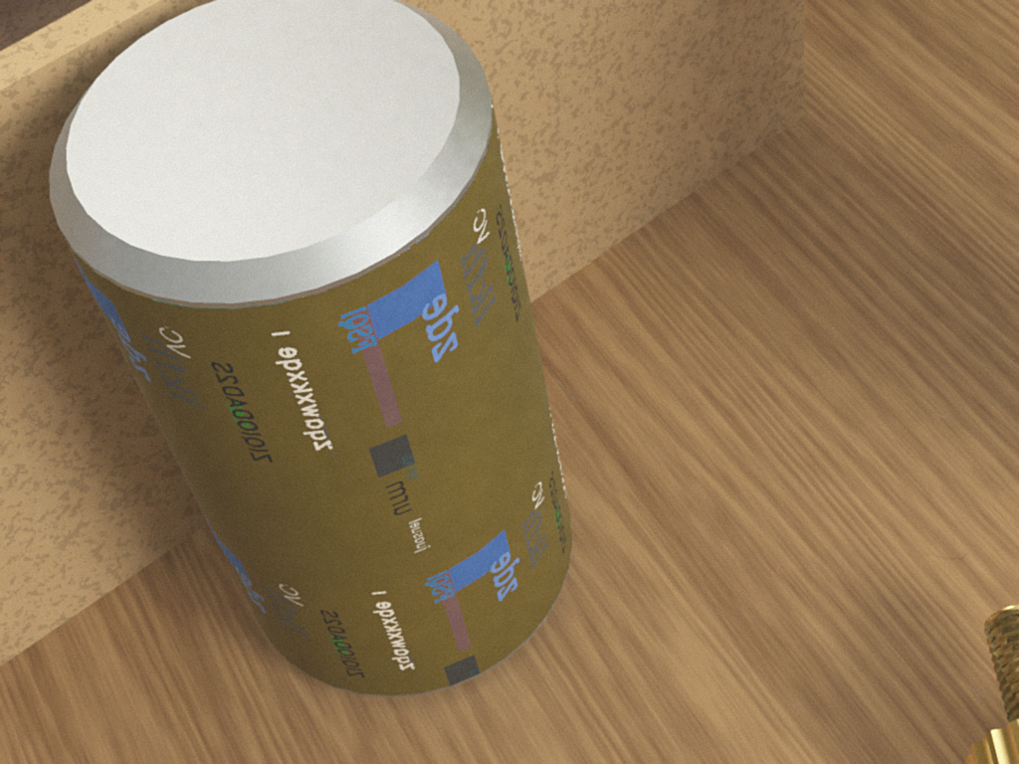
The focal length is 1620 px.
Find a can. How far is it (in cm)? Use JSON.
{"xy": [330, 326], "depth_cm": 22.3}
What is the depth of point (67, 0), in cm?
45.7
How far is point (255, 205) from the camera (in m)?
0.222
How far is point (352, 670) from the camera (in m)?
0.299
